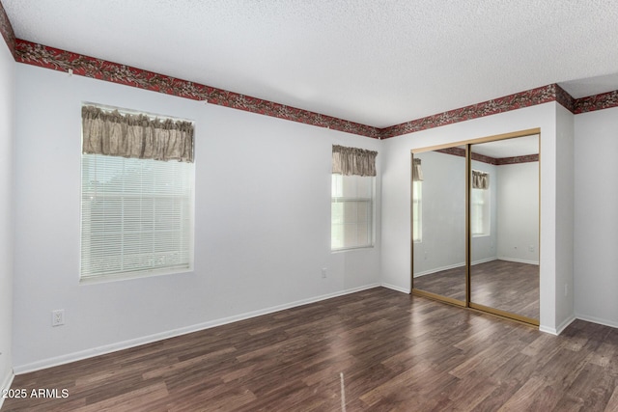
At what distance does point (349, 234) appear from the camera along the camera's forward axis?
470 centimetres

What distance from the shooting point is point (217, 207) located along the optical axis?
3389 millimetres

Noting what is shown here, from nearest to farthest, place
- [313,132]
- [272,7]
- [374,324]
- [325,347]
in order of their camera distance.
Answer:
1. [272,7]
2. [325,347]
3. [374,324]
4. [313,132]

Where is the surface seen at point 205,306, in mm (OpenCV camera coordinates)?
(-1124, 1088, 3316)

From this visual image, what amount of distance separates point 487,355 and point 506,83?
106 inches

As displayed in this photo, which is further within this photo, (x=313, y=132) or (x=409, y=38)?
(x=313, y=132)

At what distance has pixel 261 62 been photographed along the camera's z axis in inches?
109

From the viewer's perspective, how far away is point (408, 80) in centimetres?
312

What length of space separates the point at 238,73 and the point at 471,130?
9.66 ft

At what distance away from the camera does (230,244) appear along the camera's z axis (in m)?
3.49

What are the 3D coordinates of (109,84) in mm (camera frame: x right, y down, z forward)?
(-1810, -1104, 2779)

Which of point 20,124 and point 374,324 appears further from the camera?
point 374,324

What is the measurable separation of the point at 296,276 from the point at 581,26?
11.8ft

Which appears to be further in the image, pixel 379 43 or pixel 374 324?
pixel 374 324

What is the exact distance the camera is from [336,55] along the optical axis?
2.62 metres

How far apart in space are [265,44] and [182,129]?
1280mm

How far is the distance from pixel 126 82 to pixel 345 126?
9.35 feet

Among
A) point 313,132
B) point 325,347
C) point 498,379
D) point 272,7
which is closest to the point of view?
point 272,7

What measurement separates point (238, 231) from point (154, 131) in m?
1.35

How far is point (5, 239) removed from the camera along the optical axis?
2137 mm

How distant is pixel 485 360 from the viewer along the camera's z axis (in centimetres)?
265

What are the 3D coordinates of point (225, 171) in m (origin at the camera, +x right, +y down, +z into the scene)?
(-0.94, -0.39, 3.45)

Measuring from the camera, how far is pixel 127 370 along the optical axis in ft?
8.14
